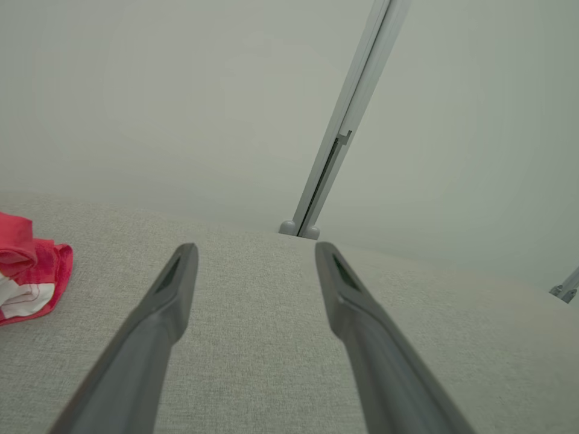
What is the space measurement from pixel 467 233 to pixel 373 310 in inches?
39.16

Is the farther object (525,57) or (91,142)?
(525,57)

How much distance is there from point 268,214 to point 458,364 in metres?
0.56

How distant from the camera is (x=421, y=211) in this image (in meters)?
0.87

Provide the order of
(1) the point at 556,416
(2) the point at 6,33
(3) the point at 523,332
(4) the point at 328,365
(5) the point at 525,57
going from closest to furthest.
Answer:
1. (4) the point at 328,365
2. (1) the point at 556,416
3. (3) the point at 523,332
4. (2) the point at 6,33
5. (5) the point at 525,57

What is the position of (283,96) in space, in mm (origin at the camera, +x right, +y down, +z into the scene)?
(-14, -265, 662)

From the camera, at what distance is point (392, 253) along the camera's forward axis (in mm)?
922

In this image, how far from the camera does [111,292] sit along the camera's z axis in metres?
0.25

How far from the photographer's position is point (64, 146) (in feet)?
2.05

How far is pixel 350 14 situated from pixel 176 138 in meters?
0.45

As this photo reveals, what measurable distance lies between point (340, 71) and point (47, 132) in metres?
0.66

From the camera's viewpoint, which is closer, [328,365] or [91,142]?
[328,365]

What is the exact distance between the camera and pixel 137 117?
24.69 inches

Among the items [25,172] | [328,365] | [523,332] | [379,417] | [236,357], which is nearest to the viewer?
[379,417]

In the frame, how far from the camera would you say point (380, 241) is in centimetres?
89.4

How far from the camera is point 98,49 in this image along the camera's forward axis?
0.56 meters

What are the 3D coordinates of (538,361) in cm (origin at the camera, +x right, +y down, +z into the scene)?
(30.8, 17.9, 36.8)

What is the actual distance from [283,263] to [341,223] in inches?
19.41

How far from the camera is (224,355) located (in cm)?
22.8

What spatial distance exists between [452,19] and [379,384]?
2.626ft

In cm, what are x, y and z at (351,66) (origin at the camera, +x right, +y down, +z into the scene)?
(13.3, -32.3, 65.9)

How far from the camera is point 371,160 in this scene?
2.522 feet

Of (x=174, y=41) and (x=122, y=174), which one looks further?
(x=122, y=174)
